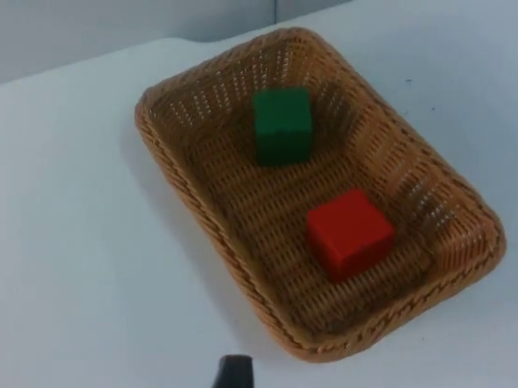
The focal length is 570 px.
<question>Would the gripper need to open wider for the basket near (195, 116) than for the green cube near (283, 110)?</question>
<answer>Yes</answer>
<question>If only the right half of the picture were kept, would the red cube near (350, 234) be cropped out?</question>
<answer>No</answer>
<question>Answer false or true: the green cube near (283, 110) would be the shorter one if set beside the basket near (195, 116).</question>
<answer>True</answer>
